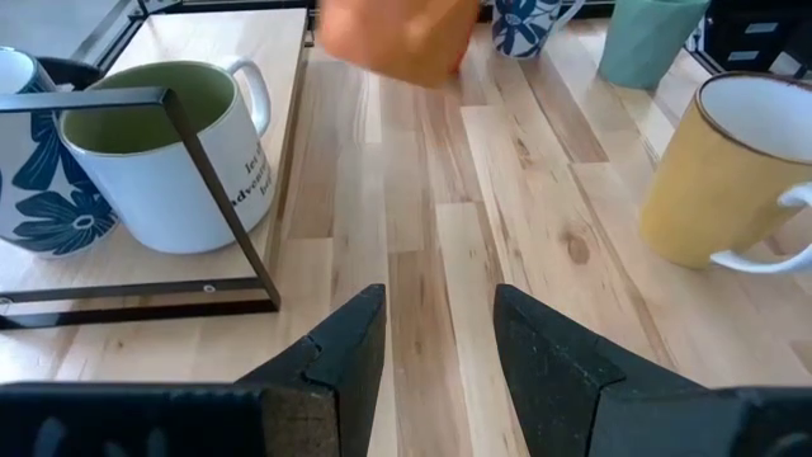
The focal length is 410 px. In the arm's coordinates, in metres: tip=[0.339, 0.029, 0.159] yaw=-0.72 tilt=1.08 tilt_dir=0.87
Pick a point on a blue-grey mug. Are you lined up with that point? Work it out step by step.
Blue-grey mug: pixel (57, 216)
Spot straight below the gripper: below the image
Offset right in the image ≈ -0.220 m
Offset up in the image ≈ 0.109 m
Image right, in the arm's axes = (cos(yaw), sin(yaw)) = (cos(-0.72), sin(-0.72)) = (0.752, -0.659)
Image up, in the arm's axes = (-sin(yaw), cos(yaw)) = (0.659, 0.752)
Move = offset right * image right + offset up * image up = -0.220 * (0.752, -0.659) + 0.109 * (0.659, 0.752) = (-0.094, 0.227) m
Target = tip + move = (0.339, 0.029) + (-0.094, 0.227) = (0.245, 0.256) m
Distance to move = sqrt((-0.094)^2 + 0.227^2) = 0.246 m
Lined up (within 0.02 m)? 0.246 >= 0.02, so no
